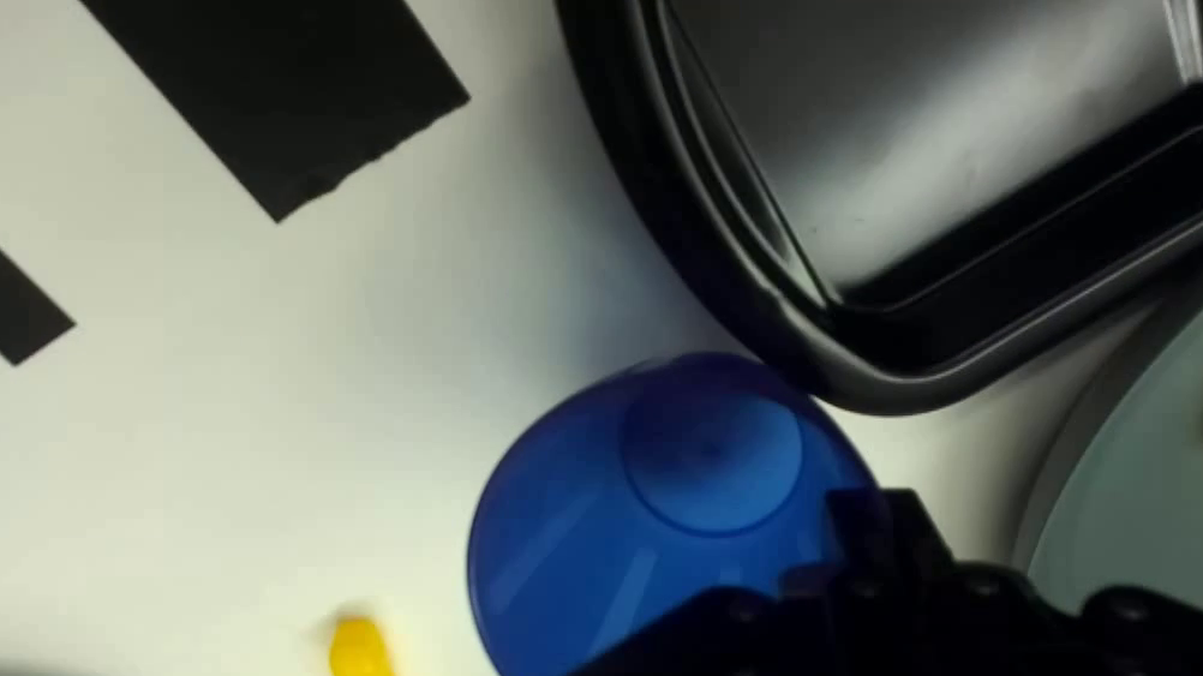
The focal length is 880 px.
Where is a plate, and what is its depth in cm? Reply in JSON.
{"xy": [1169, 518], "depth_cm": 28.1}
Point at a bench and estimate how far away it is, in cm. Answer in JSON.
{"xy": [294, 456], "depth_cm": 21.6}
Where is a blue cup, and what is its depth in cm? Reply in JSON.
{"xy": [653, 530], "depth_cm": 17.5}
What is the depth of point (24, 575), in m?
0.215
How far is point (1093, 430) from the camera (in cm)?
24.6
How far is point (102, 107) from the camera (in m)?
0.175
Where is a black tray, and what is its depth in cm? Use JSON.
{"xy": [965, 133], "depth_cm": 20.8}
